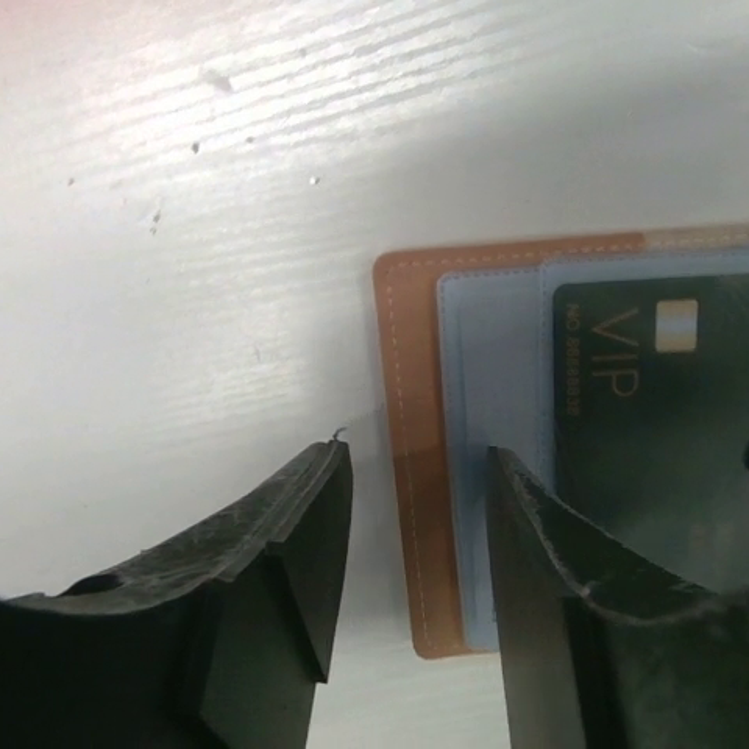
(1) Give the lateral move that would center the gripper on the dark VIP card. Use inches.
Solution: 2.3 inches to the right
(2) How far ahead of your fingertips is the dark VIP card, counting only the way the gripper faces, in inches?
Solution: 0.7 inches
